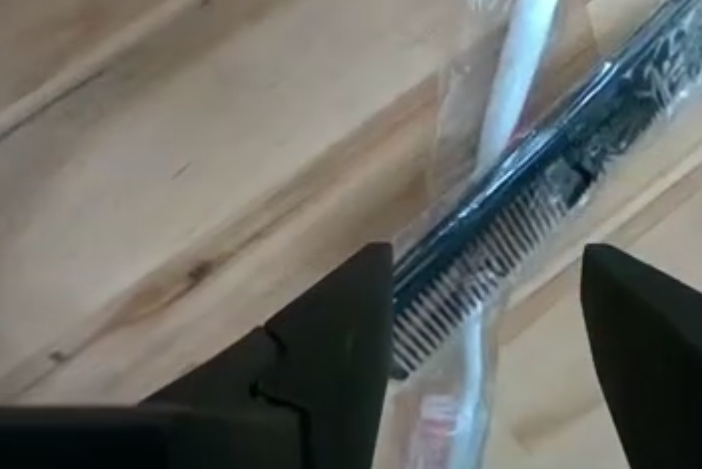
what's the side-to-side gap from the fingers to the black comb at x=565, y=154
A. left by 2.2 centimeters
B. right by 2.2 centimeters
B. right by 2.2 centimeters

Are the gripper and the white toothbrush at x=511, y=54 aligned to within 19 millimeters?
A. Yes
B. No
B. No

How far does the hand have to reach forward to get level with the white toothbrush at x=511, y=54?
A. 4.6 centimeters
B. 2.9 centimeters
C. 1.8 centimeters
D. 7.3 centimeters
A. 4.6 centimeters

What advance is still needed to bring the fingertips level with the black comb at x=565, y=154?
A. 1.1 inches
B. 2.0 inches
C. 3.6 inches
B. 2.0 inches

